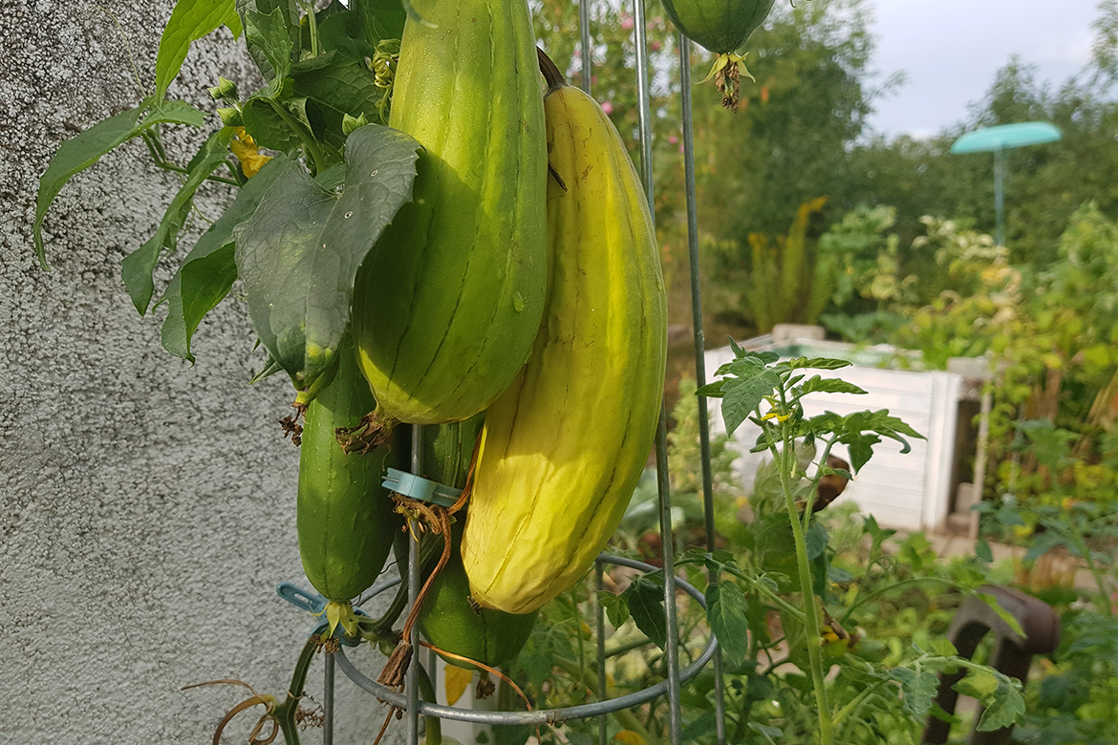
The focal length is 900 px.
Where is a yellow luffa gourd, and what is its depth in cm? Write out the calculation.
Location: (573, 380)
Edge pixels: (525, 612), (596, 103)
Span in pixels = sqrt((596 - 525)**2 + (612 - 103)**2) = 514 px
Real span ~ 25.8 cm
Depth = focal length * real span / span in pixels = 900 * 25.8 / 514 = 45.2 cm
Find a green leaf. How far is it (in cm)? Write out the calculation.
Location: (319, 248)
Edge pixels: (268, 349), (381, 127)
Span in pixels = sqrt((381 - 268)**2 + (349 - 127)**2) = 249 px
Real span ~ 10.3 cm
Depth = focal length * real span / span in pixels = 900 * 10.3 / 249 = 37.2 cm
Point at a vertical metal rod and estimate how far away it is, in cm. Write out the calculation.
Location: (999, 196)
Edge pixels: (999, 149), (999, 244)
Span in pixels = 244 - 149 = 95 px
Real span ~ 39.5 cm
Depth = focal length * real span / span in pixels = 900 * 39.5 / 95 = 374.2 cm
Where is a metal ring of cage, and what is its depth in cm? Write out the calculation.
Location: (534, 715)
Edge pixels: (356, 685), (716, 648)
Span in pixels = sqrt((716 - 356)**2 + (685 - 648)**2) = 362 px
Real span ~ 20.0 cm
Depth = focal length * real span / span in pixels = 900 * 20.0 / 362 = 49.7 cm
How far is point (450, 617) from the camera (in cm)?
51.6
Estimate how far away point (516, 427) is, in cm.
46.3
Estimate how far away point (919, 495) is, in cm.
243.3
